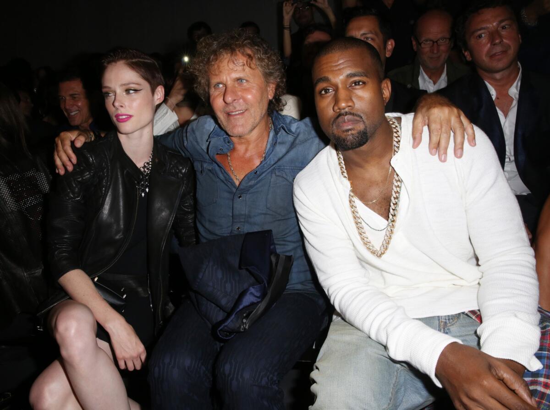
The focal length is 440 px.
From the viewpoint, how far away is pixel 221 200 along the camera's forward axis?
2014mm

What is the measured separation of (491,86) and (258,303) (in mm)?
1932

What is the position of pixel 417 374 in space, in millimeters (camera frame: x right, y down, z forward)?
(514, 614, 1576)

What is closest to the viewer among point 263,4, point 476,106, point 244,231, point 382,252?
point 382,252

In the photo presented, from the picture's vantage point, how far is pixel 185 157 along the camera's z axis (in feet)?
7.12

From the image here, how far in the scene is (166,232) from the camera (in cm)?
202

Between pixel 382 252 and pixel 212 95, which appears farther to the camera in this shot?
pixel 212 95

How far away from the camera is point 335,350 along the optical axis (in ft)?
5.25

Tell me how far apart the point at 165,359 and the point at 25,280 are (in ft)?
3.34

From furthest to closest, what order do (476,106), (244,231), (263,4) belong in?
(263,4) → (476,106) → (244,231)

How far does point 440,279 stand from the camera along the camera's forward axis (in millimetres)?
1649

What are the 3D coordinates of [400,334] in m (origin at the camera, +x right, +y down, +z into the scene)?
(0.40, 0.42, 1.41)

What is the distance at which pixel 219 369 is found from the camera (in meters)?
1.61

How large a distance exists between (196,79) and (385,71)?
230cm

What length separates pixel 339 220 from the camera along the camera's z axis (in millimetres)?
1733

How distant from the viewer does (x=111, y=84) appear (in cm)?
202

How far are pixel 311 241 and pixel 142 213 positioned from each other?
0.83 metres

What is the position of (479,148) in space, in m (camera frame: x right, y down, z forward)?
(0.74, -0.21, 1.59)

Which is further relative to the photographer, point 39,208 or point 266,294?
point 39,208

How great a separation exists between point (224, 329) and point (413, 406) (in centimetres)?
73

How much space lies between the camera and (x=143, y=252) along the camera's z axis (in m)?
2.08

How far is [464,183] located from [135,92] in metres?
1.49
